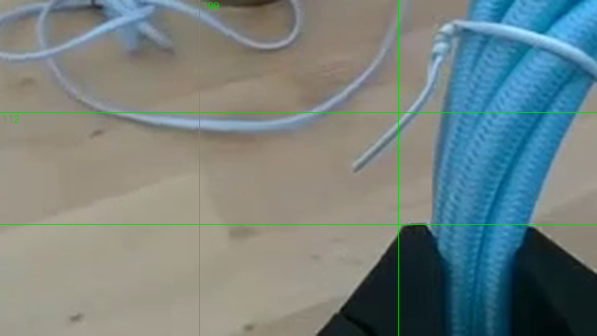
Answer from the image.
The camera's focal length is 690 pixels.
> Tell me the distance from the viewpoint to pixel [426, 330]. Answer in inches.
3 inches
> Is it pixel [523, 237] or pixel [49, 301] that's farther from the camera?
pixel [49, 301]
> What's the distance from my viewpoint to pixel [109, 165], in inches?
16 inches
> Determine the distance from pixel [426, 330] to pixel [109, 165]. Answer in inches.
14 inches
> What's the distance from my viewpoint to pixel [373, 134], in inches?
16 inches
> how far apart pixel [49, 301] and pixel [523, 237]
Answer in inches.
12 inches
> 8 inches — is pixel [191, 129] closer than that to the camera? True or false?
false
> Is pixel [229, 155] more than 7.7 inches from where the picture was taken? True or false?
true
